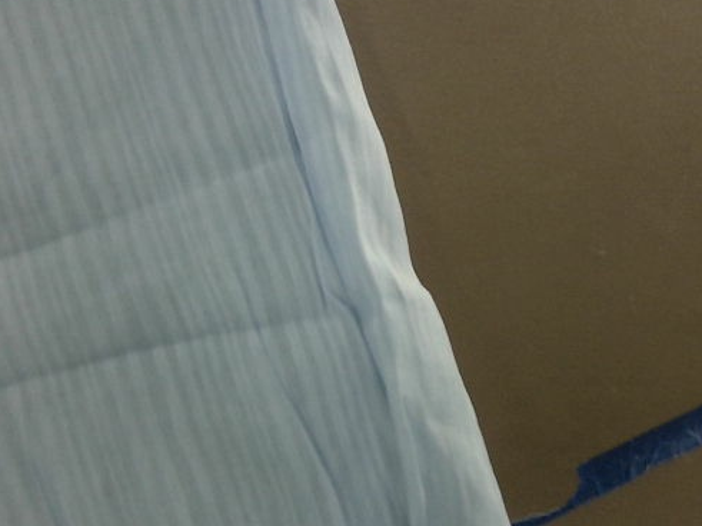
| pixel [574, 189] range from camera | 19.1 cm |
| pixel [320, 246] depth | 17.5 cm |
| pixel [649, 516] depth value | 17.8 cm |
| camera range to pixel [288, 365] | 17.0 cm |
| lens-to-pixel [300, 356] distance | 17.0 cm |
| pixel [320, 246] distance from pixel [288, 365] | 3.2 cm |
